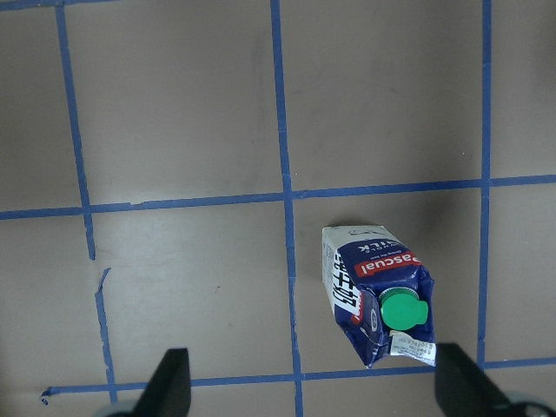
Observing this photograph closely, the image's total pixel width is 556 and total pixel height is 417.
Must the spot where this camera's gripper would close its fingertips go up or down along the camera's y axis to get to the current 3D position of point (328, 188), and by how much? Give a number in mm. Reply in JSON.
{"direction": "up", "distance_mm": 81}

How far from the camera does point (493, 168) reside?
0.479 metres

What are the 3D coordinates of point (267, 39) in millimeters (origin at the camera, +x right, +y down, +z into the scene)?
(-18, -188, 453)

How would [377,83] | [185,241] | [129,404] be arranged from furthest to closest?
[129,404]
[185,241]
[377,83]

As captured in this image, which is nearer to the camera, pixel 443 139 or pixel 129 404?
pixel 443 139

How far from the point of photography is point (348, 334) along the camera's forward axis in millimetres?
342

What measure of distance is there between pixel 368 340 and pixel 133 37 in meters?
0.403

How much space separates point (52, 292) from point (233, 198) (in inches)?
10.24

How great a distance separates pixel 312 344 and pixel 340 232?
0.559ft

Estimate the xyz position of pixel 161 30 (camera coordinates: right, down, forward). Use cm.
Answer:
(-13.7, -19.7, 45.2)

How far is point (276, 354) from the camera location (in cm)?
52.1

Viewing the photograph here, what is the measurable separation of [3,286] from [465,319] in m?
0.588

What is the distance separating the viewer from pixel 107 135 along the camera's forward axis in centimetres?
47.2

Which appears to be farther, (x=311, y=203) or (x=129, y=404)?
(x=129, y=404)

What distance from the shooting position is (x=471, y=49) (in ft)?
1.494

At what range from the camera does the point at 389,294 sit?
311 millimetres

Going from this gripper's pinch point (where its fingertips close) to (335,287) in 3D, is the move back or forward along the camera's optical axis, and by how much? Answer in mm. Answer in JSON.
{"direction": "forward", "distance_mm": 233}

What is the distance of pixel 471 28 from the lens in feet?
1.480

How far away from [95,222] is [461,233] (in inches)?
17.64

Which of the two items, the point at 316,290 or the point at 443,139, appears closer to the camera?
the point at 443,139

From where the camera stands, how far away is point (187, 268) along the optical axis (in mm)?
500

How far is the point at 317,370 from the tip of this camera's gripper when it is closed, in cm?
39.8

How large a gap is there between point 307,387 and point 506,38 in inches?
19.26

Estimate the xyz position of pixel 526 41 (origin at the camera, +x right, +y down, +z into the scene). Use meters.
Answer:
(0.277, -0.187, 0.454)

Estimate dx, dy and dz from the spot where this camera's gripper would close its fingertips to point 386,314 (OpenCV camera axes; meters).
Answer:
(0.069, 0.024, 0.151)

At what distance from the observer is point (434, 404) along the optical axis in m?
0.533

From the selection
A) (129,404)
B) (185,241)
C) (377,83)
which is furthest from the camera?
(129,404)
